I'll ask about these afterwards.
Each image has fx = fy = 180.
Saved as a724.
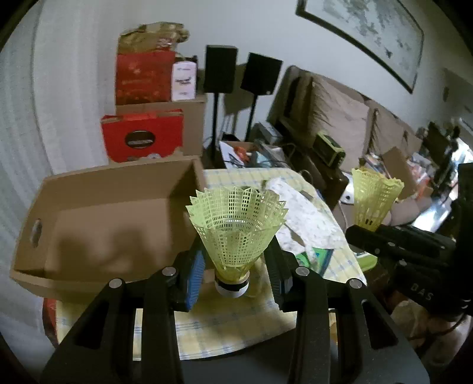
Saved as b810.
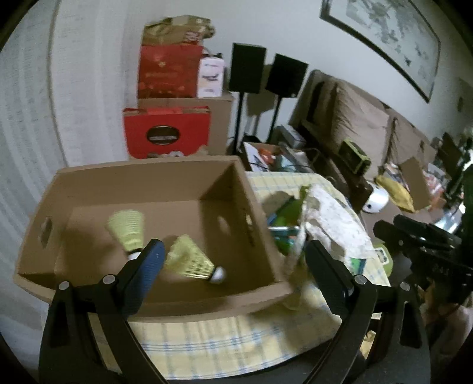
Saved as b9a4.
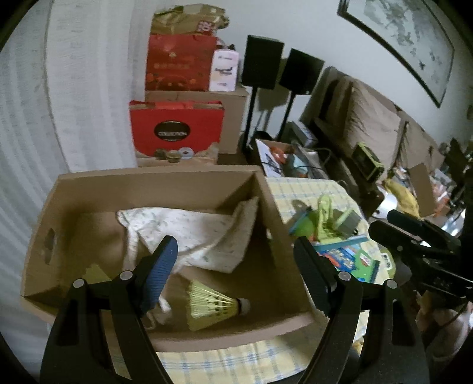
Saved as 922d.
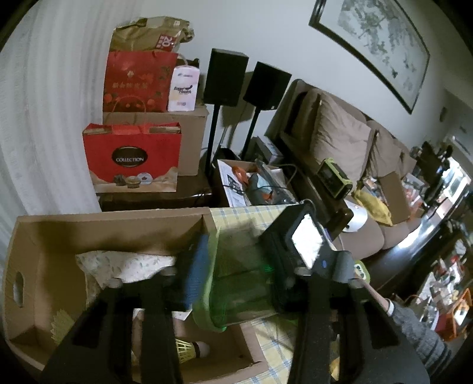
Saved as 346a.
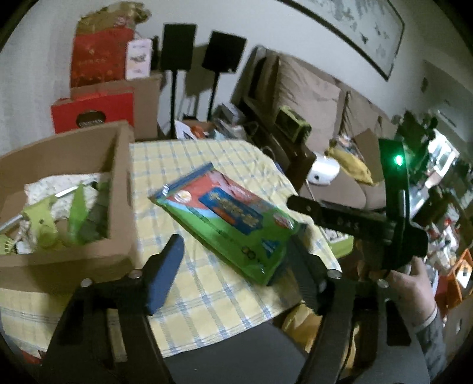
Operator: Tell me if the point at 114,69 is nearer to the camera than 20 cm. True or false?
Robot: false
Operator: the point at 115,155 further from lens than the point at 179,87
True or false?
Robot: false
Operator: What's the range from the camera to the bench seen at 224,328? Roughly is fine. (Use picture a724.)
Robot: Depth: 20 cm.
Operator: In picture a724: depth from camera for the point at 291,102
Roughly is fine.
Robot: Around 103 cm.
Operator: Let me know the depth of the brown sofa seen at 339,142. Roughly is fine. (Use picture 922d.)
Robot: 86 cm or so.
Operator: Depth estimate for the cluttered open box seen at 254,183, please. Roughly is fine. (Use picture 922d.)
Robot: The depth is 75 cm.
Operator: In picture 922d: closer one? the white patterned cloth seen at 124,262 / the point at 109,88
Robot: Looks like the white patterned cloth seen at 124,262.
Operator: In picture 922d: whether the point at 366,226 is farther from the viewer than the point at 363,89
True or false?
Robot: false
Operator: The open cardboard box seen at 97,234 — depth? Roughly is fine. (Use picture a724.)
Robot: Roughly 27 cm from the viewpoint.
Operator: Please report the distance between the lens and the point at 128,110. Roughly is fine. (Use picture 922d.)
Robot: The point at 128,110 sits about 47 cm away.
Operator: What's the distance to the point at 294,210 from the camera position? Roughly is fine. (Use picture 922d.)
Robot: Somewhere near 20 cm.
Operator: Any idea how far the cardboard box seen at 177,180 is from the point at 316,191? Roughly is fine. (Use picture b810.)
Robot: It's about 24 cm.
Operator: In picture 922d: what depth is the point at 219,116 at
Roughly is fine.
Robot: The depth is 99 cm.
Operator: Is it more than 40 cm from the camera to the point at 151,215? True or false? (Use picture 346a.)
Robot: false
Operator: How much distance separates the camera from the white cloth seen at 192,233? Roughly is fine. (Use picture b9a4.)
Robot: The depth is 27 cm.
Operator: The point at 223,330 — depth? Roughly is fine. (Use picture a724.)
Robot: Looks like 20 cm.
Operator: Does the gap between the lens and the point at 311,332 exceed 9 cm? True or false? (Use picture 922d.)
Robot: false
